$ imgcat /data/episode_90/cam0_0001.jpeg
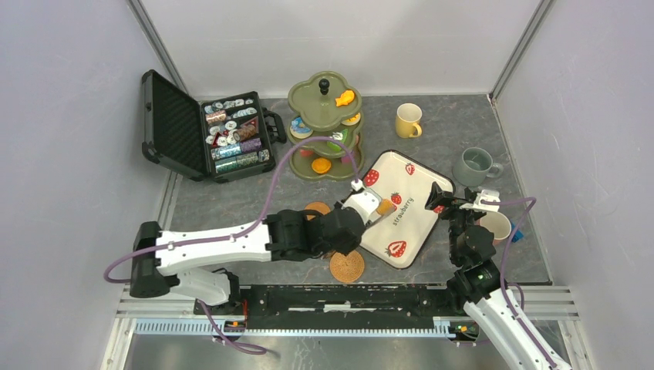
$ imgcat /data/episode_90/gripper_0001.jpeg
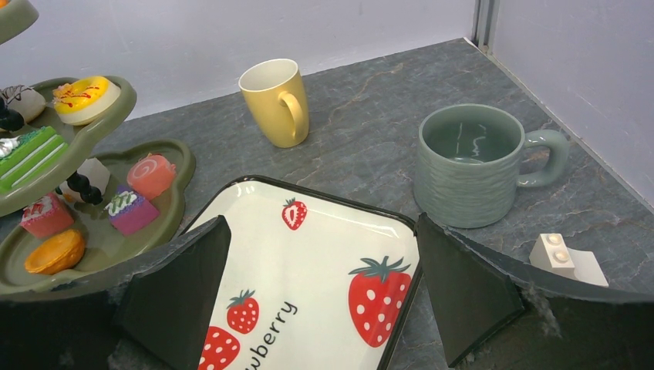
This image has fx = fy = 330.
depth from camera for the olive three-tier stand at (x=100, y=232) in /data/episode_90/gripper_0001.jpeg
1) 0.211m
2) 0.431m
2
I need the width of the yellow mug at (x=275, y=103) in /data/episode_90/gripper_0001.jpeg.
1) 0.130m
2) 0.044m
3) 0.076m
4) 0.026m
3
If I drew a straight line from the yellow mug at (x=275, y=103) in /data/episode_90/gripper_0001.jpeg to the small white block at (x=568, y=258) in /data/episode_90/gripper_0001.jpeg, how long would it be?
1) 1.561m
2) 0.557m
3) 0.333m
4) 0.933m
3
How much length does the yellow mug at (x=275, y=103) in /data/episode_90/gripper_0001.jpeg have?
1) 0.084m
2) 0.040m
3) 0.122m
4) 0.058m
3
